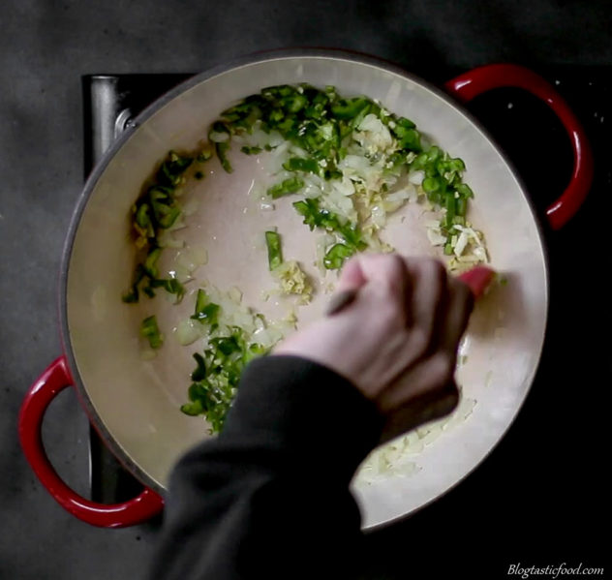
Before I pick it up, is the cast iron pot at (163, 383) wider than 58 centimetres? No
What's the as-the-crow-flies distance from the red pot handle at (50, 474) to the cast iron pot at (163, 383) (cm)? Reply in plain English. Close to 10.2 centimetres.
